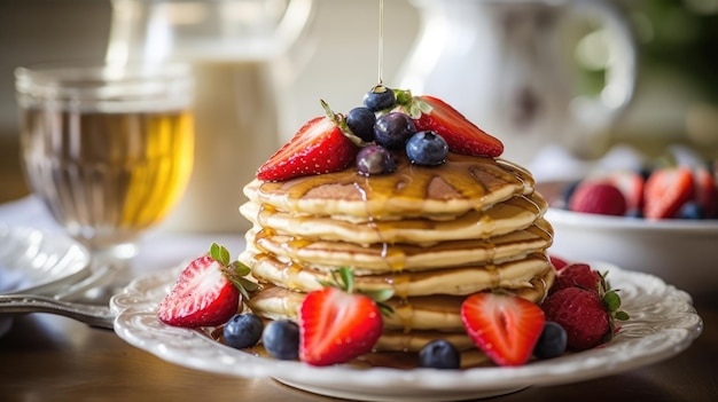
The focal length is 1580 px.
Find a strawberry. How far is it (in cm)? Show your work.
Location: (449, 125)
Edge pixels: (397, 95), (500, 155)
Apparent size = √((500 - 397)² + (155 - 95)²) = 119 px
Actual size ≈ 4.4 cm
Distance from the camera = focal length × actual size / apparent size = 1580 × 4.4 / 119 = 58.4 cm
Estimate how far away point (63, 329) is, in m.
0.65
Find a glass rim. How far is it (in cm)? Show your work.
Location: (106, 81)
Edge pixels: (16, 81), (193, 81)
Apparent size = 193 - 16 = 177 px
Actual size ≈ 8.8 cm
Distance from the camera = focal length × actual size / apparent size = 1580 × 8.8 / 177 = 78.6 cm
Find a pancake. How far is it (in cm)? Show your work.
Location: (402, 242)
Edge pixels: (248, 244), (551, 242)
Apparent size = √((551 - 248)² + (244 - 242)²) = 303 px
Actual size ≈ 10.5 cm
Distance from the camera = focal length × actual size / apparent size = 1580 × 10.5 / 303 = 54.8 cm
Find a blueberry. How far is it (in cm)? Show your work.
Location: (393, 129)
Edge pixels: (374, 138), (413, 123)
Apparent size = √((413 - 374)² + (138 - 123)²) = 42 px
Actual size ≈ 1.5 cm
Distance from the camera = focal length × actual size / apparent size = 1580 × 1.5 / 42 = 56.4 cm
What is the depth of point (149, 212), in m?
0.81
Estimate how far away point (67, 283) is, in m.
0.62
